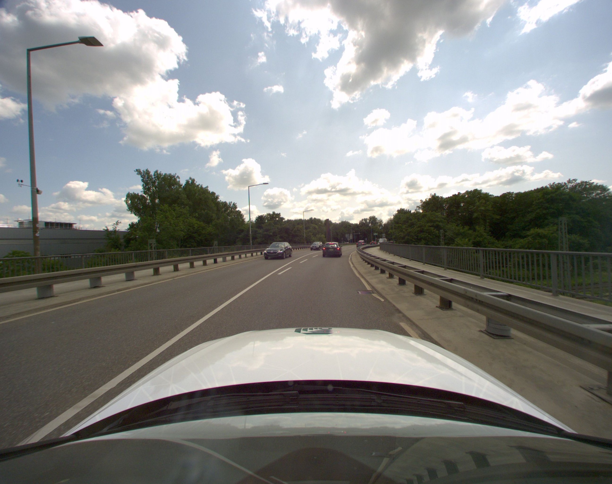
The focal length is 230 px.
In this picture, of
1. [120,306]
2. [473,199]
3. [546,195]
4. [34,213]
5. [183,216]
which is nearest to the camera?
[120,306]

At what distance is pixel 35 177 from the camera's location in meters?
8.31

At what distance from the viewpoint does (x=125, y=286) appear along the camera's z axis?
762 centimetres

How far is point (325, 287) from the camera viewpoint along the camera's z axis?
25.7ft

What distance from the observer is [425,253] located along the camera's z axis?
473 inches

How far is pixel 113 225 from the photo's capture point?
70902 millimetres

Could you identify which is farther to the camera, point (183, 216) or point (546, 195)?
point (546, 195)

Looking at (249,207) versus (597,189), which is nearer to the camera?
(249,207)

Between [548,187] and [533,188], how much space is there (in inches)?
124

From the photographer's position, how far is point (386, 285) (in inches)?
289

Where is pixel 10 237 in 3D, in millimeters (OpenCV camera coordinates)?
(-90906, -915, 69520)

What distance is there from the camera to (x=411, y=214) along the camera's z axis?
7149cm

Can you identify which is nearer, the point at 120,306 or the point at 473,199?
the point at 120,306

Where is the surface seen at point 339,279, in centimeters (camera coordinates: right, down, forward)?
(118, 156, 933)

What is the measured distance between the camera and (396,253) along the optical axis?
1844 cm

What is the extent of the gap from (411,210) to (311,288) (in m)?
72.7

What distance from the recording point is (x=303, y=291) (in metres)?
7.07

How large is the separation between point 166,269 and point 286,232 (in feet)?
135

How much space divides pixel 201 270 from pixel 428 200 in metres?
81.2

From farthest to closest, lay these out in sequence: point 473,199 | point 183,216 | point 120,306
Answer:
point 473,199 → point 183,216 → point 120,306

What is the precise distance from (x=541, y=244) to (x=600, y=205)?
39.5 m

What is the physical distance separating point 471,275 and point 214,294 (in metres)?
8.59

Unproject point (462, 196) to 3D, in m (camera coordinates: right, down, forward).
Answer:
(49.71, -14.33, 74.58)
